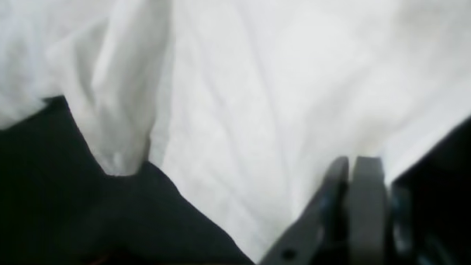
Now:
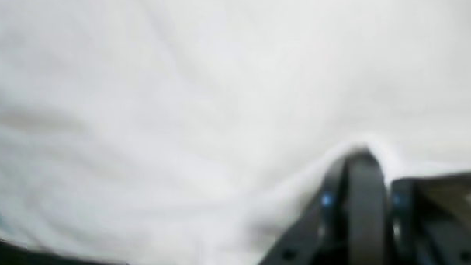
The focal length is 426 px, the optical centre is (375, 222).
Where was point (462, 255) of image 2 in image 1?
on the gripper
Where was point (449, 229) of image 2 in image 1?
on the gripper
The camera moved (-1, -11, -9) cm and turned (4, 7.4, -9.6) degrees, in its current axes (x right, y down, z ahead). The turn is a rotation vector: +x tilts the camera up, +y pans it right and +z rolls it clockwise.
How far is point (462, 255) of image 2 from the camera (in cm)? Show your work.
In image 1: it moves with the camera, so can't triangulate
Depth by eye: about 8.7 cm
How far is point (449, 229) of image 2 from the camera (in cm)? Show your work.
In image 1: it moves with the camera, so can't triangulate
Depth by eye: about 9.5 cm
